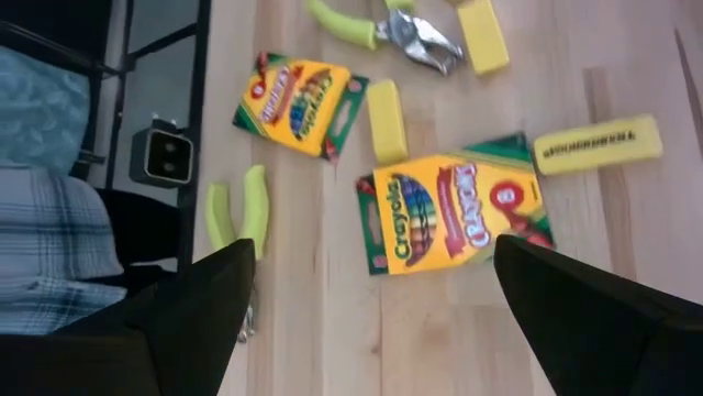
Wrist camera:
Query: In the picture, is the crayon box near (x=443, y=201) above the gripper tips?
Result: Yes
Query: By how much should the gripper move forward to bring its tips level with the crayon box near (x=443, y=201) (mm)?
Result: 108 mm
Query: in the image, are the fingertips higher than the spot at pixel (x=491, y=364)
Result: Yes
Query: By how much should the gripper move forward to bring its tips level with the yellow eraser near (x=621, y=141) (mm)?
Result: 86 mm
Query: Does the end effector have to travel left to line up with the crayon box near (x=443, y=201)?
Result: No
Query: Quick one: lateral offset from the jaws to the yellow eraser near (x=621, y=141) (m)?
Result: 0.129 m right
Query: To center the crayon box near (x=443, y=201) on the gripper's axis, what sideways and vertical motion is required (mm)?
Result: 46 mm right; 25 mm down
